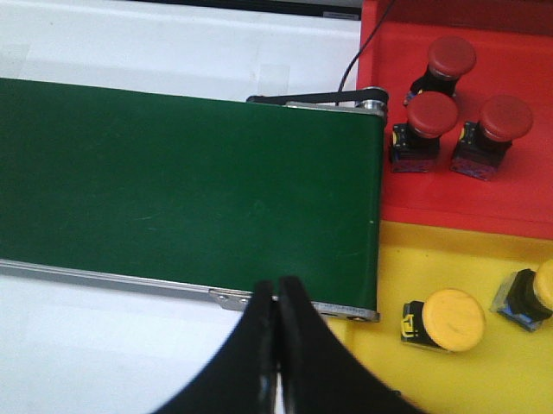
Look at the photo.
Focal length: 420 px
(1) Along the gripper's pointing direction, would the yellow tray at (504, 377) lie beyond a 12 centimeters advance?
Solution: yes
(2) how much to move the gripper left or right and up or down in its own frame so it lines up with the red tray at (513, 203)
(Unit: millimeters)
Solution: right 203 millimeters, down 64 millimeters
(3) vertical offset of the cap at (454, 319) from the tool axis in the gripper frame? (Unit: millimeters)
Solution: down 92 millimeters
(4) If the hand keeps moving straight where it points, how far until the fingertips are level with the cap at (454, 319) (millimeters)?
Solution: about 123 millimeters
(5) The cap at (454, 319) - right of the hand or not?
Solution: yes
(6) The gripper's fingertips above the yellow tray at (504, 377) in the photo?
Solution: yes
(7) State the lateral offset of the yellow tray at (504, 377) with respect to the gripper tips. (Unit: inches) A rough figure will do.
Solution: right 7 inches
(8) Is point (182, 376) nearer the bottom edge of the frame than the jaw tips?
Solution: yes
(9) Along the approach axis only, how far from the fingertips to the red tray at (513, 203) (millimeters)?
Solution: about 249 millimeters
